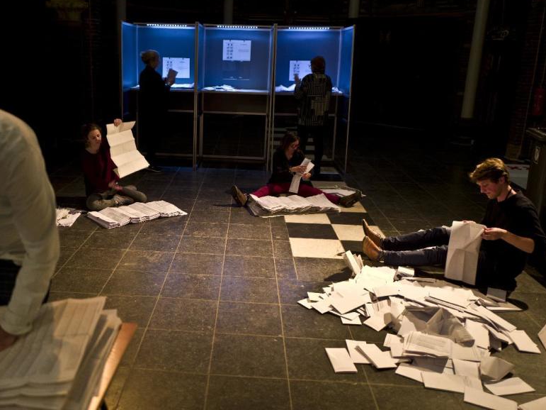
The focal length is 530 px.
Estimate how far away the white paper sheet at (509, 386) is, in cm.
259.8
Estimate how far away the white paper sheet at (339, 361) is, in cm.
279.7
